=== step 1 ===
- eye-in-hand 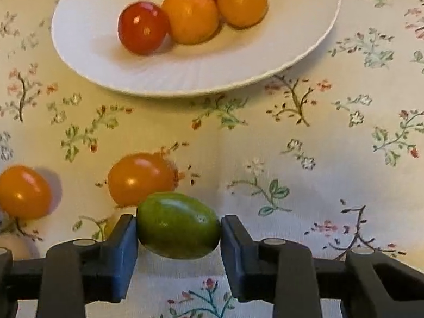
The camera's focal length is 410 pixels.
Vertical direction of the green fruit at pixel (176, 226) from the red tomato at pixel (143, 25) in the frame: down
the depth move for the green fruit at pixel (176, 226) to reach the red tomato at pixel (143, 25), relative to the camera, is farther
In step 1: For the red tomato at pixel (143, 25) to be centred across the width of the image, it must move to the right.
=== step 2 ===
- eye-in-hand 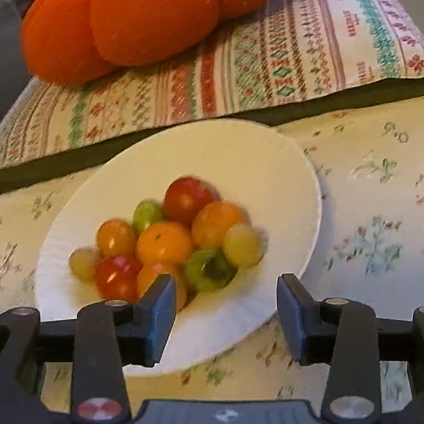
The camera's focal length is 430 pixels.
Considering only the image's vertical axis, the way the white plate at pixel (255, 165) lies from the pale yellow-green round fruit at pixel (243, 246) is up.
